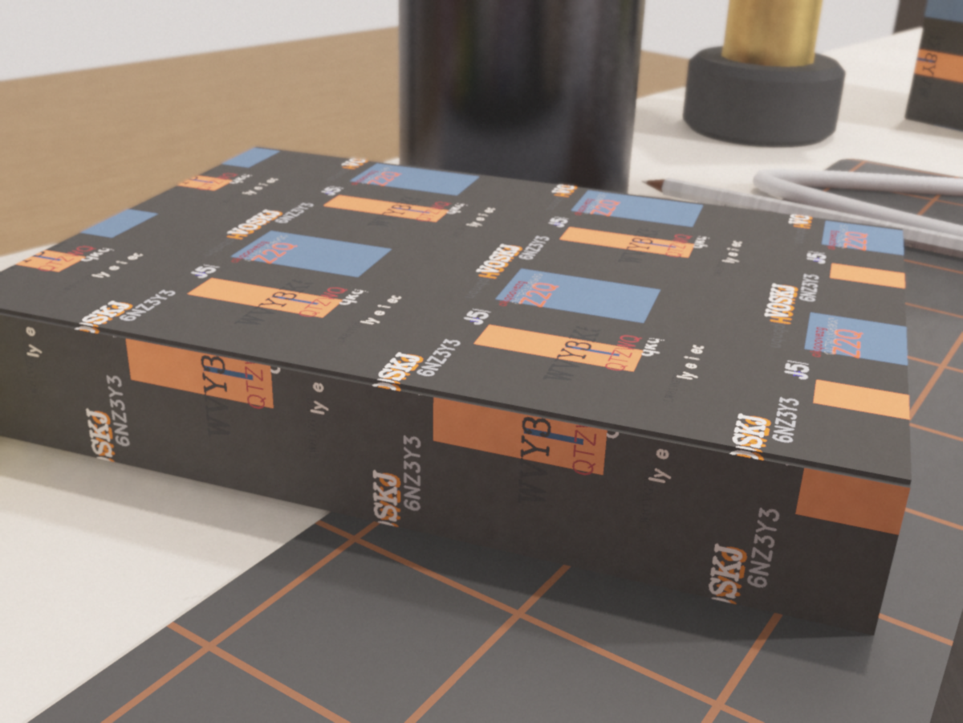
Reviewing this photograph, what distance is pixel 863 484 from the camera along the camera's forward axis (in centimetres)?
18.3

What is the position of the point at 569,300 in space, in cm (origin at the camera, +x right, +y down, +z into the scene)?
(2.0, -1.4, 24.5)

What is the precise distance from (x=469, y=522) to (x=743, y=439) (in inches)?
2.24

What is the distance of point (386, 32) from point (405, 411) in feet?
19.29

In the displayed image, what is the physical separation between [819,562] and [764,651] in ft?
0.06

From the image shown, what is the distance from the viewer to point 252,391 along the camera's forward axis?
0.22m

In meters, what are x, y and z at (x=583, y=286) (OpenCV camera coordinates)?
(0.024, -0.018, 0.253)

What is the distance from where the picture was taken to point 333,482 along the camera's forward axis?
221 millimetres

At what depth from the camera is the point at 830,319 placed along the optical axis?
24.0cm

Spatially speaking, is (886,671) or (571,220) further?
(571,220)

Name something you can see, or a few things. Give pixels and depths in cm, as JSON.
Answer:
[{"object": "mug", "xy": [521, 88], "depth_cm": 34.7}]

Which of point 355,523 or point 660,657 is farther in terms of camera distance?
point 355,523

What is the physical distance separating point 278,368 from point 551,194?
13.0cm

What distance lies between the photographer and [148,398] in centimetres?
22.8

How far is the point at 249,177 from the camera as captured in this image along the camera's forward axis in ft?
1.05

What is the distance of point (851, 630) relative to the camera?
195 millimetres

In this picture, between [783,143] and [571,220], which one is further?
[783,143]

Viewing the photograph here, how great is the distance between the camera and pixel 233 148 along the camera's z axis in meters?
3.68
